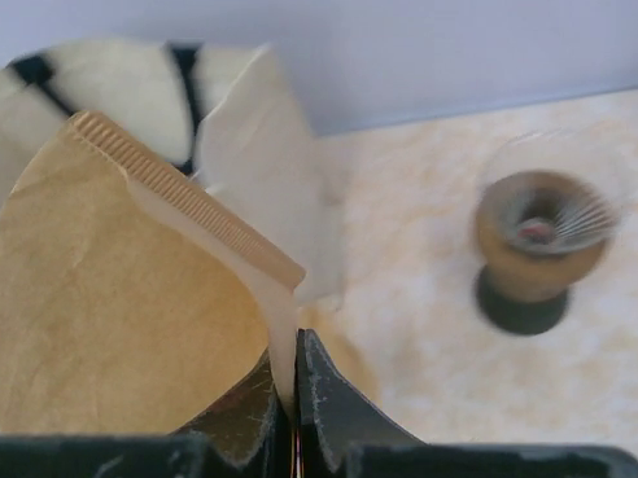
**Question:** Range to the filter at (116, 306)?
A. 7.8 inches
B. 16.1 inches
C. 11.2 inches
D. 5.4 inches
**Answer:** D

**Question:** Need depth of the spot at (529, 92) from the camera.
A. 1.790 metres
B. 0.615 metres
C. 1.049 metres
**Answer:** B

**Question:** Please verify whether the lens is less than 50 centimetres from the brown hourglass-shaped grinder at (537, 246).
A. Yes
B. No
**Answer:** A

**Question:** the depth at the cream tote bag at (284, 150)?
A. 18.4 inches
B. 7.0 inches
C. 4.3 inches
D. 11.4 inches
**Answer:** A

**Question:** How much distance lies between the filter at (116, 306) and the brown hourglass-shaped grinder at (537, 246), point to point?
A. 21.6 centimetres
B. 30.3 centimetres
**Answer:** B

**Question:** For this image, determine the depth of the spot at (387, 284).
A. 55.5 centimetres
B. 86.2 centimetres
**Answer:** A

